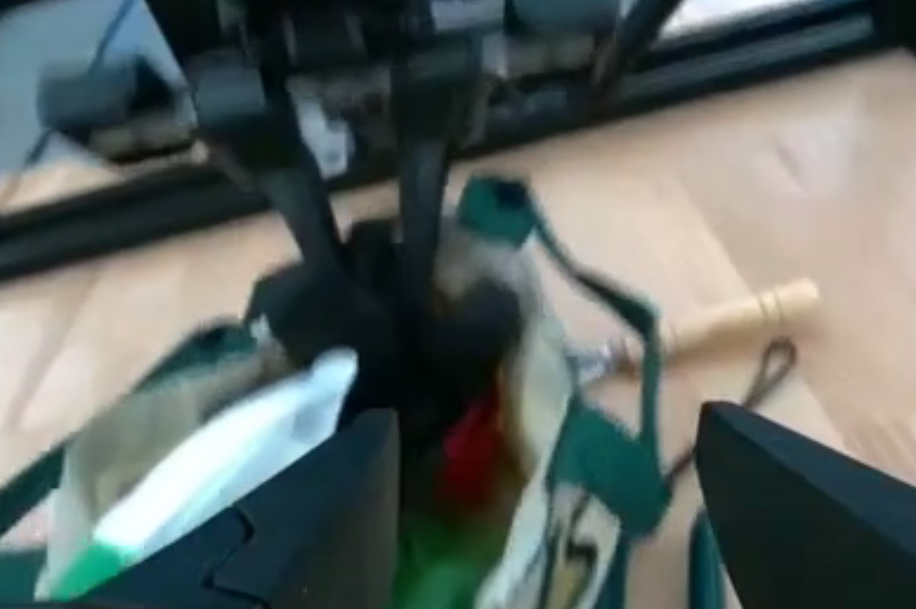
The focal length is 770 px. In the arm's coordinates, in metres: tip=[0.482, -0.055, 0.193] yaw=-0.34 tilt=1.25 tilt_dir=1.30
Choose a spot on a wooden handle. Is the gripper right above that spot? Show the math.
Wooden handle: at (766, 312)
Going straight down, the gripper lands: below the image
Error right in the image ≈ 0.092 m
Error up in the image ≈ 0.200 m
Image right, in the arm's axes = (cos(yaw), sin(yaw)) = (cos(-0.34), sin(-0.34)) = (0.943, -0.333)
Image up, in the arm's axes = (-sin(yaw), cos(yaw)) = (0.333, 0.943)
Move = error right × image right + error up × image up = 0.092 × (0.943, -0.333) + 0.200 × (0.333, 0.943) = (0.153, 0.158) m
Goal = tip + move = (0.482, -0.055) + (0.153, 0.158) = (0.635, 0.103) m
Length of the move = √(0.153² + 0.158²) = 0.220 m
Lined up (within 0.02 m)? 0.220 ≥ 0.02, so no
